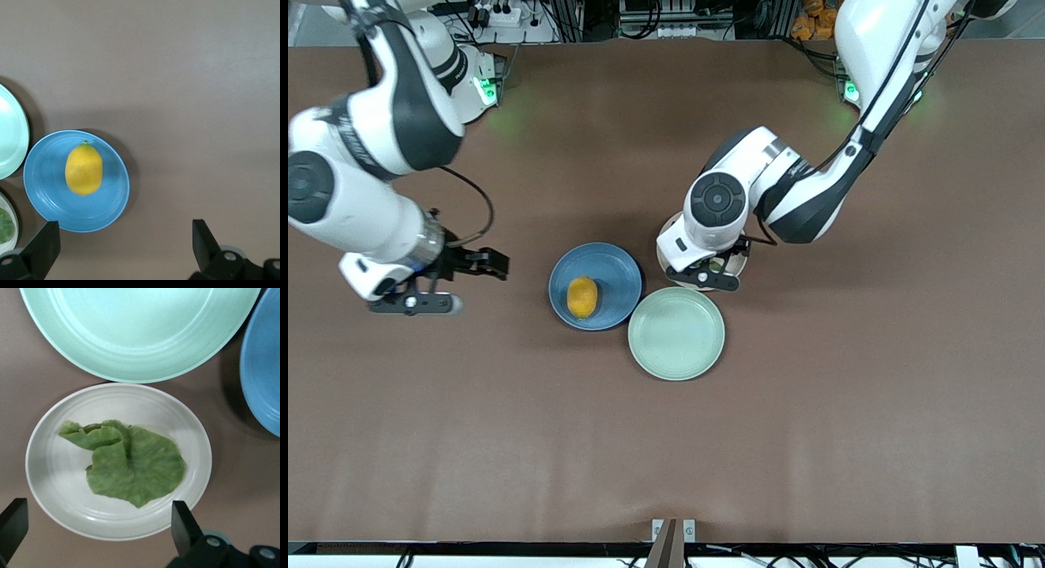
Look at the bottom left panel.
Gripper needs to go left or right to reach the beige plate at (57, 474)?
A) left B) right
A
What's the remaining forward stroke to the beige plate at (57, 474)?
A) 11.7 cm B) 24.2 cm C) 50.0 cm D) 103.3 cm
A
